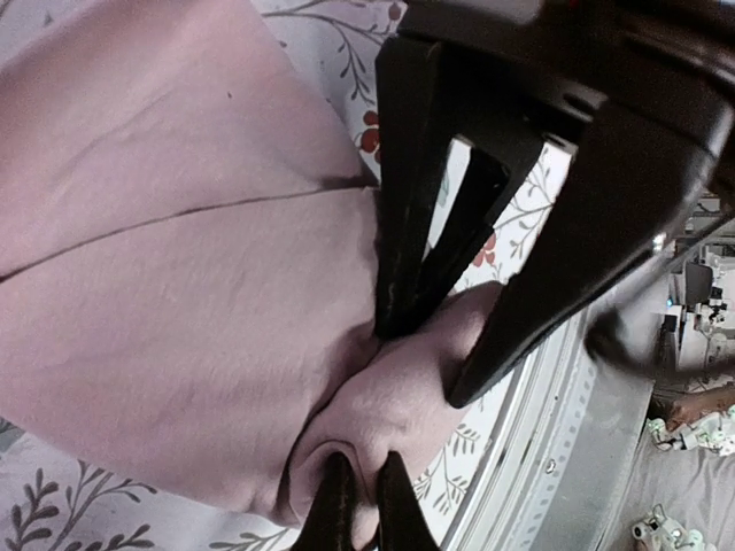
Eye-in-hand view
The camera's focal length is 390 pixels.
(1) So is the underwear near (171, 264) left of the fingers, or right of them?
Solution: left
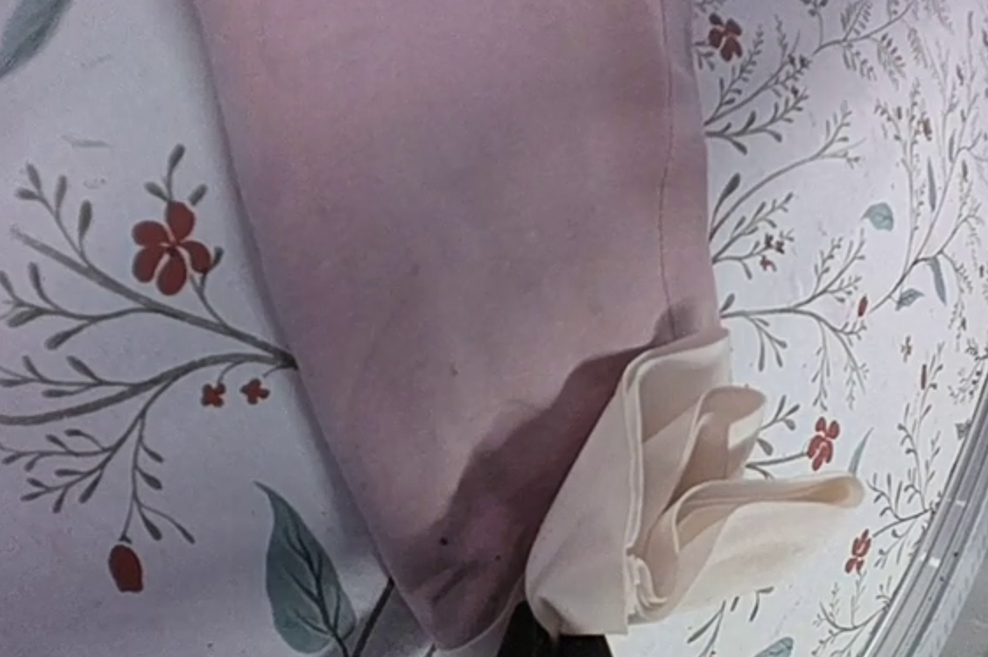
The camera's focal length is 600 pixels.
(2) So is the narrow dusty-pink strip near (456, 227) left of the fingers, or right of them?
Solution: left
